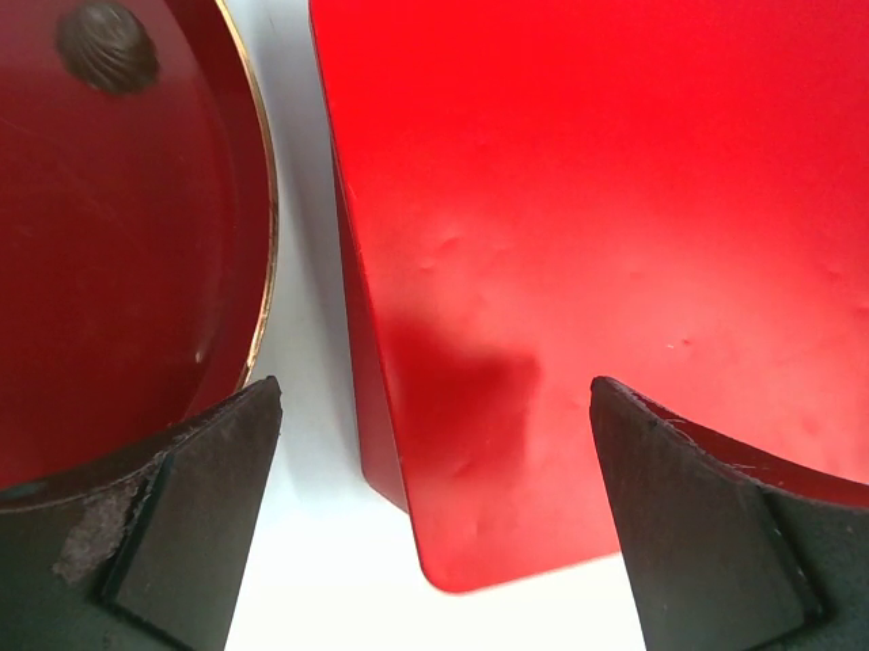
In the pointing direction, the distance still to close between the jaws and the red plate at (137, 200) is 0.072 meters.
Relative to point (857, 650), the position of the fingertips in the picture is higher.
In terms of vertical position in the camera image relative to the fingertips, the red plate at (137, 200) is further up.
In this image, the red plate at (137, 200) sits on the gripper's left.
